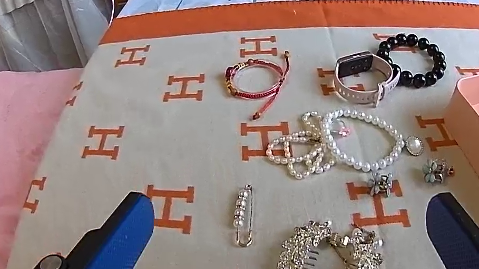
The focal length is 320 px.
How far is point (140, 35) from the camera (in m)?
0.439
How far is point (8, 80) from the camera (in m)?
0.599
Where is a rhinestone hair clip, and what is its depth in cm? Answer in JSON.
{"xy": [360, 253], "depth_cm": 21.3}
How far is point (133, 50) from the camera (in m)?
0.413
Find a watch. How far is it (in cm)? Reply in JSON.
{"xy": [363, 61], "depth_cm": 34.7}
